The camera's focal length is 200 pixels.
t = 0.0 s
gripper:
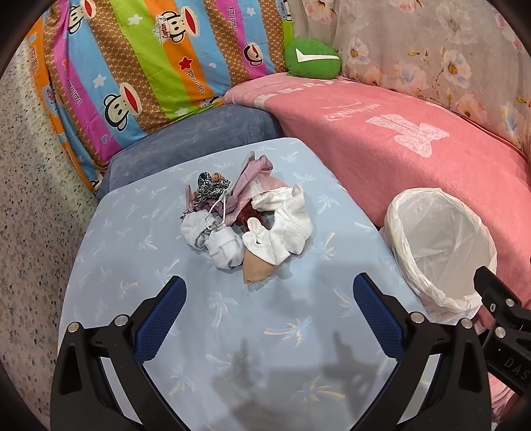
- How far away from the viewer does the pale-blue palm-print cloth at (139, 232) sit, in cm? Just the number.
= 36.4
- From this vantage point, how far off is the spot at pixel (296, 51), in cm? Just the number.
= 92.1
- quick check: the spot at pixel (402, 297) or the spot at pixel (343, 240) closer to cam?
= spot at pixel (402, 297)
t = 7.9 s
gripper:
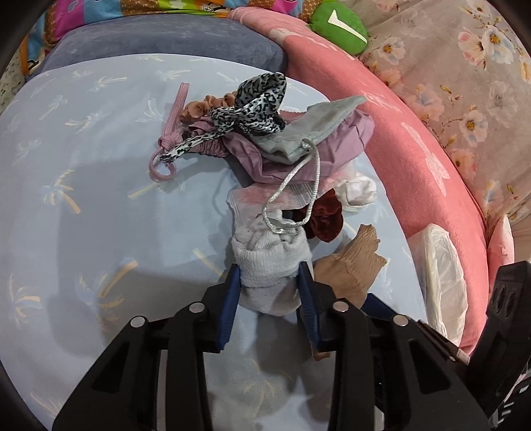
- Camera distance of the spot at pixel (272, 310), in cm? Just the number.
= 11.5
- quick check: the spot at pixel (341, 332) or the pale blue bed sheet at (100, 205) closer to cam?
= spot at pixel (341, 332)
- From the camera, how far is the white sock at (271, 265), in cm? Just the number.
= 10.5
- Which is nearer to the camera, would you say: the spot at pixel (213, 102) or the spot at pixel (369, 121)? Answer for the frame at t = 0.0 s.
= spot at pixel (369, 121)
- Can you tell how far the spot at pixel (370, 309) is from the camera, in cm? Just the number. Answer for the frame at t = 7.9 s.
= 15.2
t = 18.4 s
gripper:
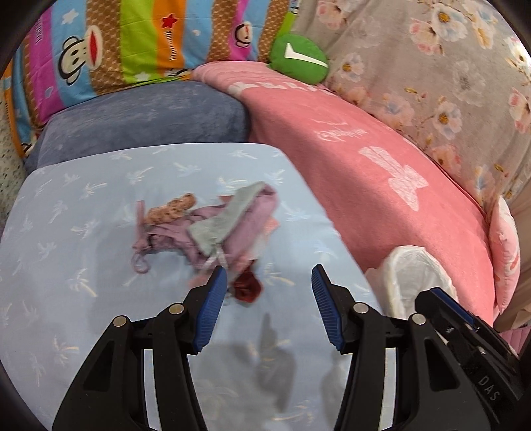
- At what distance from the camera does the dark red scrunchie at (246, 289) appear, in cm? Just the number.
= 19.5
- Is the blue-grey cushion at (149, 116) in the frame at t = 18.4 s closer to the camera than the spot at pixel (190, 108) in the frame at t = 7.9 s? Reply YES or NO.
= NO
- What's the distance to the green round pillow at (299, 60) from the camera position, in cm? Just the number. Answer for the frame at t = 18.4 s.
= 86.2
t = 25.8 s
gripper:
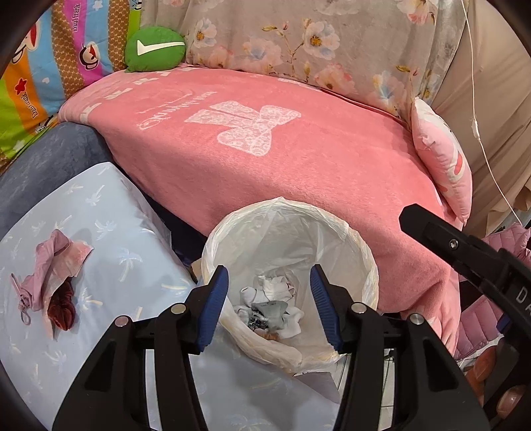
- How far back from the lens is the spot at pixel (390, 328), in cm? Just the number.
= 6.6
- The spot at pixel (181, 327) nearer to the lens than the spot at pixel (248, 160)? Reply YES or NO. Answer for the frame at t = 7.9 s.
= YES
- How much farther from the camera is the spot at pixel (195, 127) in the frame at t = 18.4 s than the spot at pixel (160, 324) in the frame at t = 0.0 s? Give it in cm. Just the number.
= 46.6
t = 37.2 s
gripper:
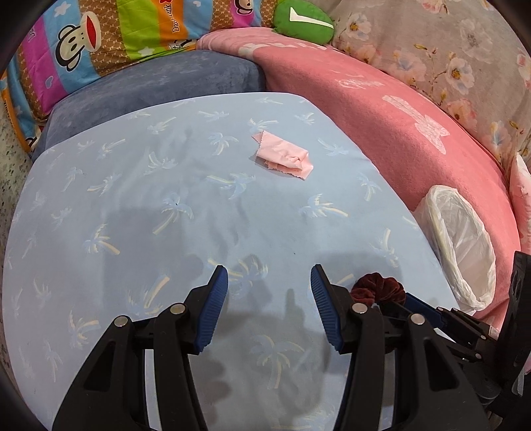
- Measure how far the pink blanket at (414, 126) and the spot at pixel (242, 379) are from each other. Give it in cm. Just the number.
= 53.4
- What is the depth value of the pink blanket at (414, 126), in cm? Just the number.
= 34.5
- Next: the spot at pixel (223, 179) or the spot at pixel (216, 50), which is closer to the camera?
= spot at pixel (223, 179)
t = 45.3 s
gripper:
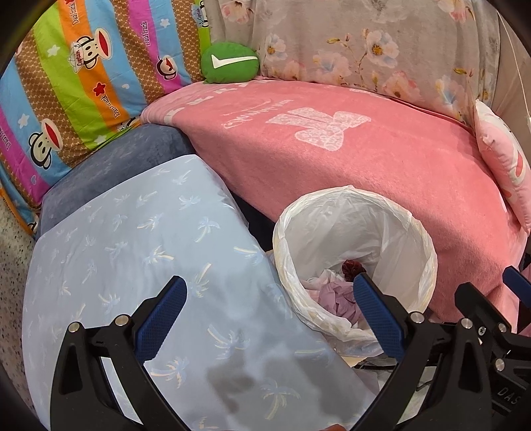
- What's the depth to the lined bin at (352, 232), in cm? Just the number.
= 38.4
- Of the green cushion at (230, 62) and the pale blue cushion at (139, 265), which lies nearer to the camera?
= pale blue cushion
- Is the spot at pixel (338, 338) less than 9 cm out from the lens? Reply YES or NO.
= NO
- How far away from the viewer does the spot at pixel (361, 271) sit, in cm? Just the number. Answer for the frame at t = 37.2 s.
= 19.0
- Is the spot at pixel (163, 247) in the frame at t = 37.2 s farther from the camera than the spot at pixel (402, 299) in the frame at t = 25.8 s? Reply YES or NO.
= NO
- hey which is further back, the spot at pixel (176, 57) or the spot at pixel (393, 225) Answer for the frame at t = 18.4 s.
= spot at pixel (176, 57)
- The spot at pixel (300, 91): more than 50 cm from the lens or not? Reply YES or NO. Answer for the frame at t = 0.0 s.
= YES
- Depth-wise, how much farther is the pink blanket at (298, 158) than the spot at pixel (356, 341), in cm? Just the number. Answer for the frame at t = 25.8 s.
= 31.5
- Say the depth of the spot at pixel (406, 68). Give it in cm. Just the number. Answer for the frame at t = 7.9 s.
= 65.3
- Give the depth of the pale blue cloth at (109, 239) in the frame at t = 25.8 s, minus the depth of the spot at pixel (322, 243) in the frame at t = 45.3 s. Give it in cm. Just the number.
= -16.8
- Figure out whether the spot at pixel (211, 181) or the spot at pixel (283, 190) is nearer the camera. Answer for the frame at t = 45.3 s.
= spot at pixel (211, 181)
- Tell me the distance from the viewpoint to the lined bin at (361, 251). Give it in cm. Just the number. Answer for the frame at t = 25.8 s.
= 29.6
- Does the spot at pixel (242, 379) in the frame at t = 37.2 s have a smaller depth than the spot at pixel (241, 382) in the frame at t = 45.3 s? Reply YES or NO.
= YES
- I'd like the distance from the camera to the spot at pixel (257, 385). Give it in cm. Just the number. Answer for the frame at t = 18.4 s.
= 15.8
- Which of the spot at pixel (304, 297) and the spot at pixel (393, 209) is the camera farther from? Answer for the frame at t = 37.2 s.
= spot at pixel (393, 209)
